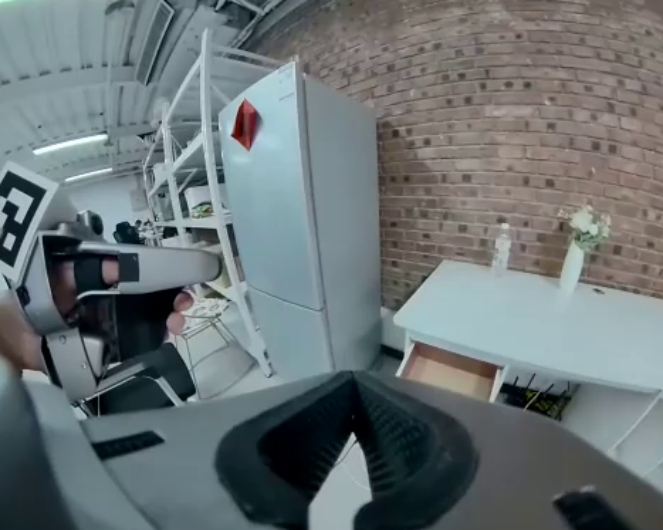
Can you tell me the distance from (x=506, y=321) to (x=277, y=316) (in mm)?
904

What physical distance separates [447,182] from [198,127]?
191.3cm

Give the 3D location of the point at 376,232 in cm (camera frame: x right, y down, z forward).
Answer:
(23.5, -17.0, 109.3)

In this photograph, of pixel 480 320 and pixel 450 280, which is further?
pixel 450 280

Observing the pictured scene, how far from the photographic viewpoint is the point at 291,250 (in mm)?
761

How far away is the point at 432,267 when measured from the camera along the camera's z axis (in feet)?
3.428

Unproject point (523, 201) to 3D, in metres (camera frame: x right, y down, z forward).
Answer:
(0.792, -0.270, 0.674)

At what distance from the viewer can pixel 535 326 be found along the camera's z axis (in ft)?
1.466

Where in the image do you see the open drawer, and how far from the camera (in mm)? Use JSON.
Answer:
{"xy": [450, 374], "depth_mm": 608}

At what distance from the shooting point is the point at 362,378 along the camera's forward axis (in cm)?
9.7

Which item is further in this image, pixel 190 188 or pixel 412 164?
pixel 190 188

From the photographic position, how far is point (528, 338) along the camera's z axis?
1.363ft

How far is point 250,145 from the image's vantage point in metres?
0.712

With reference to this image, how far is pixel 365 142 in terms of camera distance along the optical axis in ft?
2.879

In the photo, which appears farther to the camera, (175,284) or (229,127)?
(229,127)

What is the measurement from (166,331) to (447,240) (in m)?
1.073

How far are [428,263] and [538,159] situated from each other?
2.320 ft

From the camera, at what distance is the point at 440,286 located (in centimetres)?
74.2
